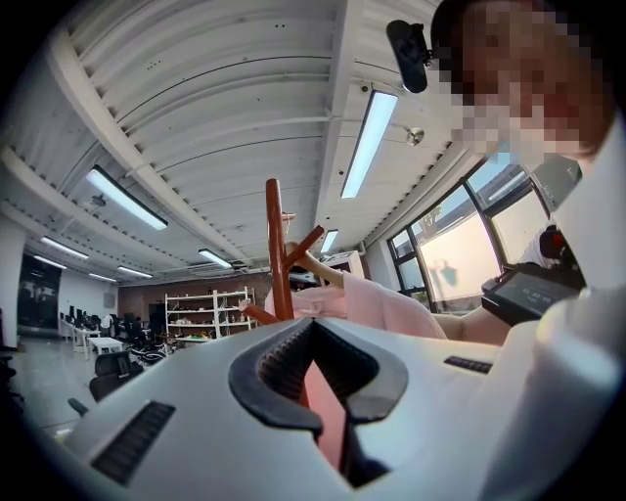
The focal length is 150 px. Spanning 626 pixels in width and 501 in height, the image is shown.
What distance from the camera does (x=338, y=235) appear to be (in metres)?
3.957

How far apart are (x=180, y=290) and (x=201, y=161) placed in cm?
461.9

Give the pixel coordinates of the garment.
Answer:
(381, 304)

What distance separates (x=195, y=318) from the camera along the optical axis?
357.3 centimetres

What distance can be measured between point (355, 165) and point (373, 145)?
0.866 feet

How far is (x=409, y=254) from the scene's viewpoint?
3.264m

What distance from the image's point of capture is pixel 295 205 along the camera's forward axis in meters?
2.375

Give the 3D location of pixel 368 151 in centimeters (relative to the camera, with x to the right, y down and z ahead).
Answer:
(50.9, -87.2, 113.7)

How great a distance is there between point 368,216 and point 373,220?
0.349m

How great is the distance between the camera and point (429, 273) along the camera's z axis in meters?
2.722

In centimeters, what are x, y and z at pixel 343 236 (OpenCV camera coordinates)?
(91.7, -34.4, 411.1)

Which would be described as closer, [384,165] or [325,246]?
[384,165]

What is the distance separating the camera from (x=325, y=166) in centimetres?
147.0

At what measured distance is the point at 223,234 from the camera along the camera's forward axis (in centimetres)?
271.6

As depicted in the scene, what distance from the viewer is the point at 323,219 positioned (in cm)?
299.9

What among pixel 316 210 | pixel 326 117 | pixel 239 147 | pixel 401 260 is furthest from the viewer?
pixel 401 260

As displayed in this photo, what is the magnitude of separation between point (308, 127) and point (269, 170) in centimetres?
66.3

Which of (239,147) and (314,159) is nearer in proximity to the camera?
(239,147)
